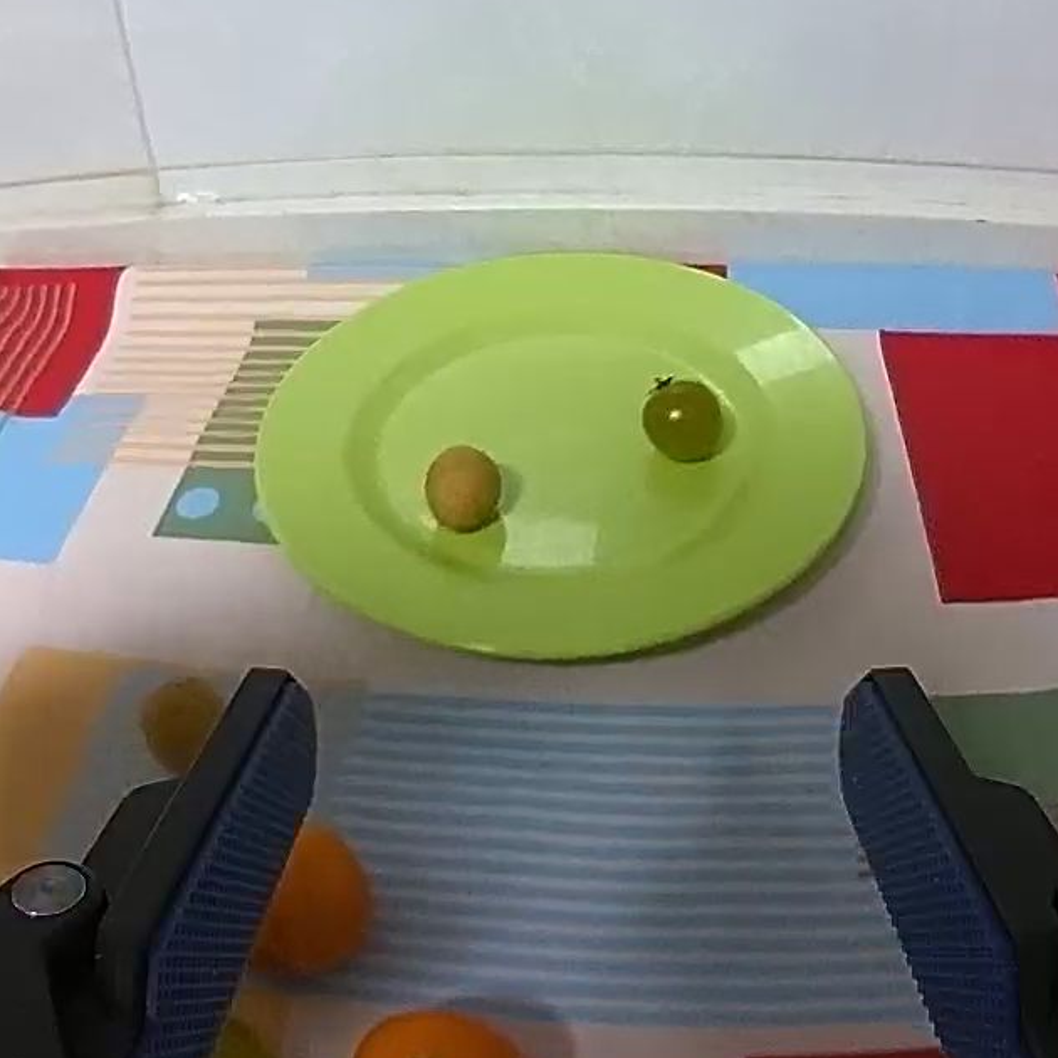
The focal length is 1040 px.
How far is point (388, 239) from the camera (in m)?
0.463
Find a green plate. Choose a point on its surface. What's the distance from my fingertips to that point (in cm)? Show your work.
Where the fingertips would meet: at (586, 692), depth: about 12.9 cm
Green plate: at (613, 544), depth: about 33.9 cm
Ahead = object depth - fingertip depth = 33.9 - 12.9 = 21.0 cm
Right of the fingertips: about 1.1 cm
Down from the fingertips: about 0.9 cm
Total distance = sqrt(ahead^2 + right^2 + down^2) = sqrt(21.0^2 + 1.1^2 + 0.9^2) = 21.0 cm
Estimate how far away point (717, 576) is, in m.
0.315
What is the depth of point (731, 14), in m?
0.404
